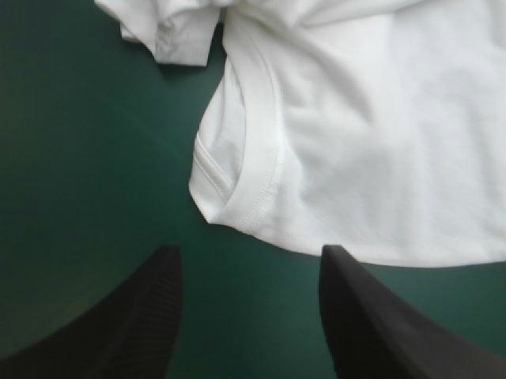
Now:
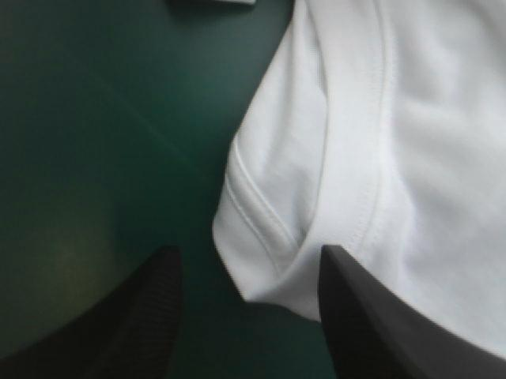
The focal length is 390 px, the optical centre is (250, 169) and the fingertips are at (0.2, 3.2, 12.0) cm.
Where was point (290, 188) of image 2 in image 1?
[227, 154]
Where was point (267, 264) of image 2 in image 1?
[218, 199]
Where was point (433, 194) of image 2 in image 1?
[308, 154]
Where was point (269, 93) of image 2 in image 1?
[213, 108]
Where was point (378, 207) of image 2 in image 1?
[277, 162]
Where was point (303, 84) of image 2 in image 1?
[231, 101]
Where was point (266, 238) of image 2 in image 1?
[216, 183]
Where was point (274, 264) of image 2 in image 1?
[222, 198]
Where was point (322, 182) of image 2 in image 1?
[245, 150]
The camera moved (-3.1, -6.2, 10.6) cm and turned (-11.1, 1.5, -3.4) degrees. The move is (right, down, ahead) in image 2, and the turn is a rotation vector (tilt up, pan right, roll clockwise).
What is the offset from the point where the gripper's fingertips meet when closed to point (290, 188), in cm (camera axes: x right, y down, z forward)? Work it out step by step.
Match in image 1: (227, 154)
Lens distortion: small
With the camera's turn undone = (227, 154) rotated by (11.1, -1.5, 3.4) degrees = (219, 75)
Disparity in y = 75 - 188 = -113 px
Pixels from centre = 75 - 169 = -94 px
Depth = (focal length * move down - pixels from centre * move ahead) / disparity = (390 * (-6.2) - (-94) * 10.6) / (-113) = (-2418 - (-996.4)) / (-113) = -1421.6 / (-113) = 12.6 cm
Right of the camera = (x - centre x) * depth / focal length = (290 - 250) * 12.6 / 390 = 1.3 cm
Down from the camera = (y - centre y) * depth / focal length = (188 - 169) * 12.6 / 390 = 0.6 cm
From the fingertips = (right, down, depth) - fingertips = (1.3, 0.6, 12.6) - (0.2, 3.2, 12.0) = (1.1, -2.6, 0.6) cm
Between the fingers? no
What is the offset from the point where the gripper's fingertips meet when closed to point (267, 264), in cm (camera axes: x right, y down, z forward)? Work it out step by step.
Match in image 1: (218, 199)
Lens distortion: small
With the camera's turn undone = (218, 199) rotated by (11.1, -1.5, 3.4) degrees = (208, 121)
Disparity in y = 121 - 264 = -143 px
Pixels from centre = 121 - 169 = -48 px
Depth = (focal length * move down - pixels from centre * move ahead) / disparity = (390 * (-6.2) - (-48) * 10.6) / (-143) = (-2418 - (-508.8)) / (-143) = -1909.2 / (-143) = 13.4 cm
Right of the camera = (x - centre x) * depth / focal length = (267 - 250) * 13.4 / 390 = 0.6 cm
Down from the camera = (y - centre y) * depth / focal length = (264 - 169) * 13.4 / 390 = 3.3 cm
From the fingertips = (right, down, depth) - fingertips = (0.6, 3.3, 13.4) - (0.2, 3.2, 12.0) = (0.4, 0.1, 1.4) cm
Between the fingers? maybe
